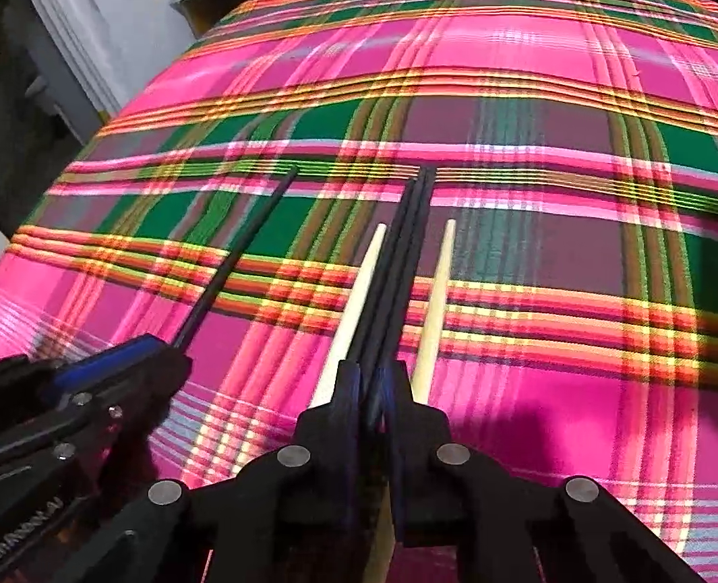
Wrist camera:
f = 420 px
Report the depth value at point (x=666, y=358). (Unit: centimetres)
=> Depth: 10.7 cm.
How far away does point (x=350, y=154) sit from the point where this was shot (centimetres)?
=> Estimated at 20.1 cm.
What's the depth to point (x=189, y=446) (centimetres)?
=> 13.6 cm.
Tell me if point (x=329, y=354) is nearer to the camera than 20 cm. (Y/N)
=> Y
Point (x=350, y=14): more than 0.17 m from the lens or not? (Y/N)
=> Y
